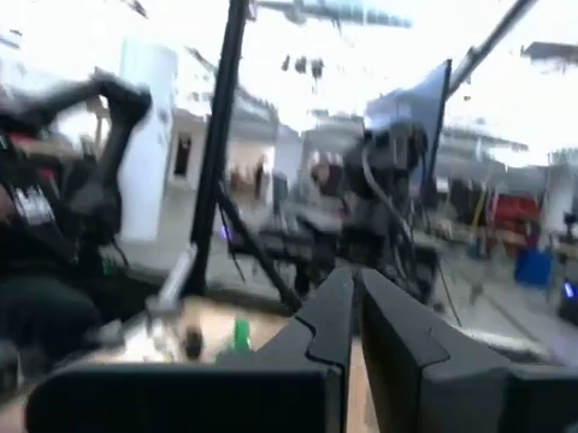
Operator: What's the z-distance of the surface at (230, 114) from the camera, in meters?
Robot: It's 0.784 m away.
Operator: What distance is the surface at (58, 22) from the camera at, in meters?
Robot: Close to 3.385 m.
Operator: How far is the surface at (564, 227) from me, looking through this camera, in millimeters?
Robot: 4036 mm.
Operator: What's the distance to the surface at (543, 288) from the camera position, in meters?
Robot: Looks like 4.135 m.
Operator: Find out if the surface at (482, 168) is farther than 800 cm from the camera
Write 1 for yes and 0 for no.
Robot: 0
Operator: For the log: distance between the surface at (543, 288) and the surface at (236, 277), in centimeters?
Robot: Looks like 440.4 cm.
